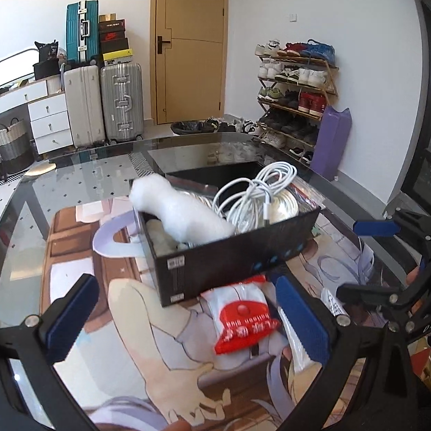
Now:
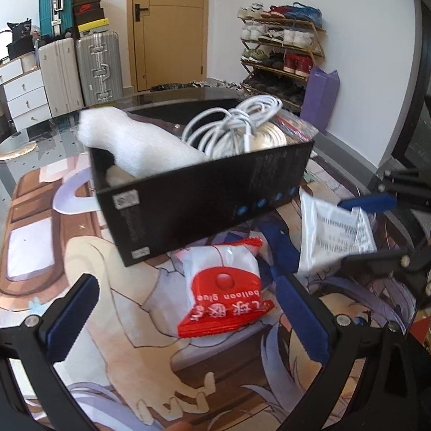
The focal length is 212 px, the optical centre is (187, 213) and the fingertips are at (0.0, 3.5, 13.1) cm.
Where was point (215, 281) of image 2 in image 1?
[237, 311]
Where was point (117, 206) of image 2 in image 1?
[168, 267]
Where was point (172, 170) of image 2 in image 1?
[211, 242]
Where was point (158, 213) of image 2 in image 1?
[196, 271]
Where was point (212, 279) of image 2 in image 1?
[234, 309]
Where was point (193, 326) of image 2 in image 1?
[226, 345]
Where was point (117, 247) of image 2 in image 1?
[160, 293]
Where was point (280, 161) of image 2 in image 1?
[291, 229]
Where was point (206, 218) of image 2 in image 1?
[230, 272]
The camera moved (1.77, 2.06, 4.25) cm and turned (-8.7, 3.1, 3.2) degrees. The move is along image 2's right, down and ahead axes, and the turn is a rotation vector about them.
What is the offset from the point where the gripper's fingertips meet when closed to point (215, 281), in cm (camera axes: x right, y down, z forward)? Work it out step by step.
In image 1: (237, 311)
Lens distortion: too large to triangulate
Depth ≈ 12.5 cm
Right of the camera ≈ 1.7 cm
Down from the camera ≈ 4.2 cm
From the fingertips = (right, down, depth) - fingertips = (1.7, 4.2, 12.5) - (0.0, 3.5, 13.1) = (1.7, 0.7, -0.6) cm
Is that point where the fingertips would close? yes
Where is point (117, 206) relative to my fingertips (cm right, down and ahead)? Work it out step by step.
In image 1: (168, 267)
Lens distortion: small
Corrected for the turn = (168, 267) rotated by (8.7, -3.1, -3.2) degrees = (159, 235)
Shift in x = 159 - 117 = 42 px
Pixels from centre = 159 - 187 = -28 px
Depth = (focal length × move right - pixels from centre × move ahead) / shift = (212 × 1.77 - (-28) × 4.25) / 42 = (375.24 - (-119)) / 42 = 494.24 / 42 = 11.8 cm
Right of the camera ≈ -4.1 cm
Down from the camera ≈ -0.4 cm
From the fingertips = (right, down, depth) - fingertips = (-4.1, -0.4, 11.8) - (0.0, 3.5, 13.1) = (-4.1, -3.9, -1.3) cm
Is that point where the fingertips would close? no
